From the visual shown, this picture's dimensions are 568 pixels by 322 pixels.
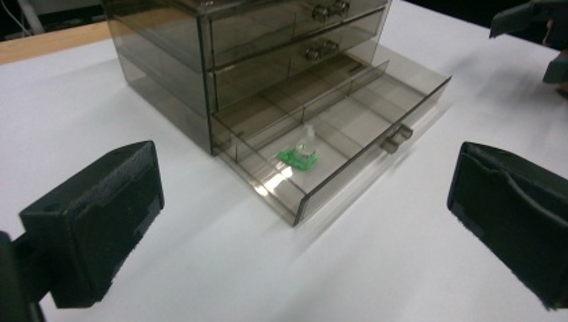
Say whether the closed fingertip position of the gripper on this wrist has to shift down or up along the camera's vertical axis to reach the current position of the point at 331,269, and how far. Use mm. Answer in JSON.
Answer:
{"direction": "down", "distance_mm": 56}

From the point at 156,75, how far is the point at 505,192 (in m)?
0.220

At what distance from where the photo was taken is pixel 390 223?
0.633 ft

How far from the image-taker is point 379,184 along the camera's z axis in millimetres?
216

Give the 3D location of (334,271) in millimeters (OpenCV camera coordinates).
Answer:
(30, 64, 166)

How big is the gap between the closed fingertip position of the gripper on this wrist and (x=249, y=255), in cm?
7.9

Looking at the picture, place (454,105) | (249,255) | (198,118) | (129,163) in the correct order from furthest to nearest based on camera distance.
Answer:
(454,105), (198,118), (249,255), (129,163)

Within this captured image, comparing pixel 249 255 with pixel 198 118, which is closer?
pixel 249 255

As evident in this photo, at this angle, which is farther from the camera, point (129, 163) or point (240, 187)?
point (240, 187)

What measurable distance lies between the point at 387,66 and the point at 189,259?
0.282 meters

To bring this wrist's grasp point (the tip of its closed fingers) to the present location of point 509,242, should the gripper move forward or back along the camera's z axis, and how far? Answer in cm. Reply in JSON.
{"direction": "back", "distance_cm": 4.6}

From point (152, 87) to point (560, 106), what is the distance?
425mm

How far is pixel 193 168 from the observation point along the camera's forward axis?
20.9 cm

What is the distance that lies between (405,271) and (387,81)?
0.223m

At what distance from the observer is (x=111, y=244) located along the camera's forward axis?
0.064 m

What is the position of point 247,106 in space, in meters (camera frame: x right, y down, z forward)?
(-0.032, -0.048, 0.261)

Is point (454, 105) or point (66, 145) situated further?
point (454, 105)

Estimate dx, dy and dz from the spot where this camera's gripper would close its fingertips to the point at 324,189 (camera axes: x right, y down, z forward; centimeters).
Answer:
(1.6, 1.2, 6.8)

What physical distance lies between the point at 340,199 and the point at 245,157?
0.236 feet

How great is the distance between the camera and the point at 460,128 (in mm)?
277

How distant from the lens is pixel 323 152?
23.4cm

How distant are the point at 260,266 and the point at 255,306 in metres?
0.022

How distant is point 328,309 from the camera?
0.496ft

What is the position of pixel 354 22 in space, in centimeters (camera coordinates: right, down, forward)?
(6.5, -12.5, 26.1)

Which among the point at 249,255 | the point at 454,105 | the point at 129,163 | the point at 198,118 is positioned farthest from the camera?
the point at 454,105

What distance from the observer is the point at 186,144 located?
225 millimetres

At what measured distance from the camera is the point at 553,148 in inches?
10.62
